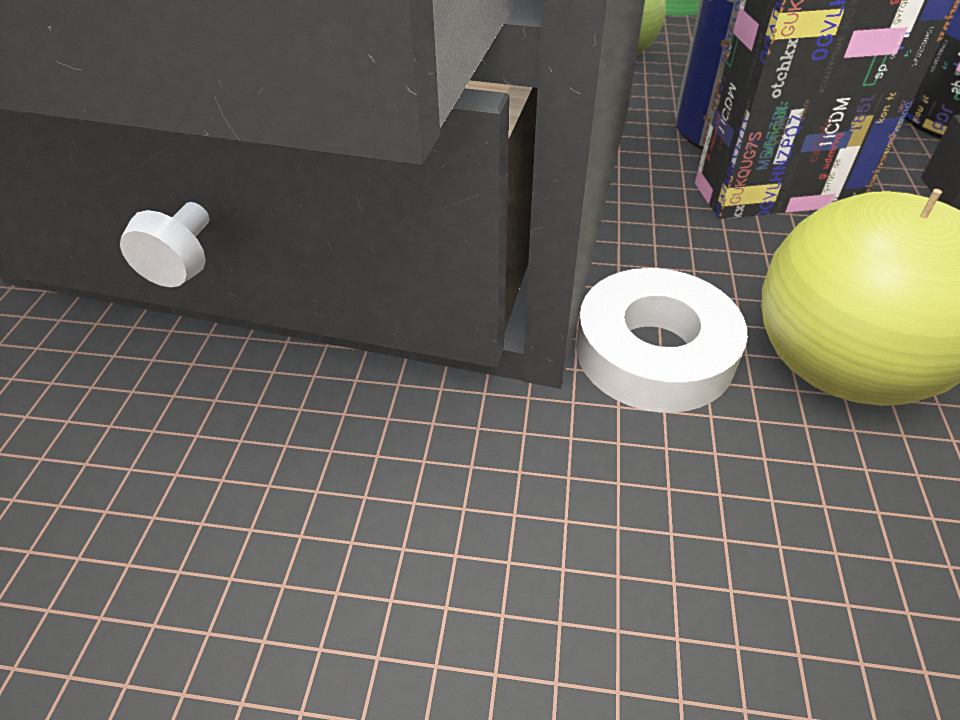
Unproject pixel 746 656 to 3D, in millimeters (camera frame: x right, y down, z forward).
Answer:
(83, 92, 210)

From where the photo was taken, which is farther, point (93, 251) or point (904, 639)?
point (93, 251)

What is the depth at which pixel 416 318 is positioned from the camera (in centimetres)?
26.0

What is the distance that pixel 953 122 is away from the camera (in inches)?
14.28

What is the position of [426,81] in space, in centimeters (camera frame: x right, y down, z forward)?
(-1.0, -5.2, 12.6)

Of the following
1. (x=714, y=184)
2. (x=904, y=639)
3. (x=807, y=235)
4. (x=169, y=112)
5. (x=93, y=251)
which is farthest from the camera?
(x=714, y=184)

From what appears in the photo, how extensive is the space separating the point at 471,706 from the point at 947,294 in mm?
201

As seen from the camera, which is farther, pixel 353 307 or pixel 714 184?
pixel 714 184

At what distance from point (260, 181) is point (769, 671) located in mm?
227

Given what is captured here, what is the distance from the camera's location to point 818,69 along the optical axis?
30.9cm

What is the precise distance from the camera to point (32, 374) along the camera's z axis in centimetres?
29.4

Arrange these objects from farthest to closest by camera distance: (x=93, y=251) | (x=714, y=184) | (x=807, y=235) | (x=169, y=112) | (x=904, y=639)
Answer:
1. (x=714, y=184)
2. (x=93, y=251)
3. (x=807, y=235)
4. (x=904, y=639)
5. (x=169, y=112)

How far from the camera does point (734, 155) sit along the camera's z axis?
340 mm

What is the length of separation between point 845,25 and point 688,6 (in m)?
0.298

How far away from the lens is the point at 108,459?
0.263 m

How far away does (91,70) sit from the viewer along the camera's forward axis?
0.447ft

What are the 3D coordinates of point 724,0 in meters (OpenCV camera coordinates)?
(0.128, -0.189, 0.355)

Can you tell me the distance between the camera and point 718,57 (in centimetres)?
37.3

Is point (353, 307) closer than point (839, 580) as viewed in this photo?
No

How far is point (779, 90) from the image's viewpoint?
314 millimetres

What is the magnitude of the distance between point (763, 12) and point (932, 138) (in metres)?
0.199

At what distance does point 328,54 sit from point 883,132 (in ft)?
1.059

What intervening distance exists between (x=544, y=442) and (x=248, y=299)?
13.4 centimetres
